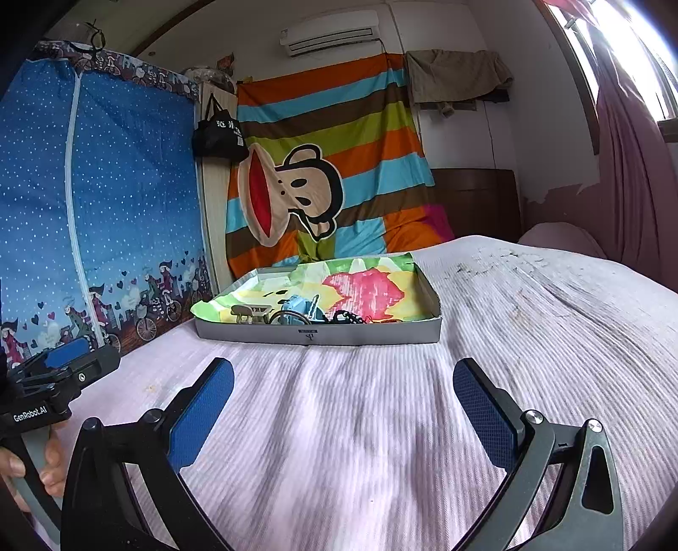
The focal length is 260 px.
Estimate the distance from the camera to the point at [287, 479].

14.7 centimeters

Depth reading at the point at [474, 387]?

8.6 centimeters

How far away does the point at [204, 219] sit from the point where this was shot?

128.0 centimeters

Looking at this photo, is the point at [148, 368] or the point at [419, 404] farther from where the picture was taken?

The point at [148, 368]

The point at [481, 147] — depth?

142.3 centimeters

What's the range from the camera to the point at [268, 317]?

33.9 centimeters

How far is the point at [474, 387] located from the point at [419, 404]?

13.2 centimeters

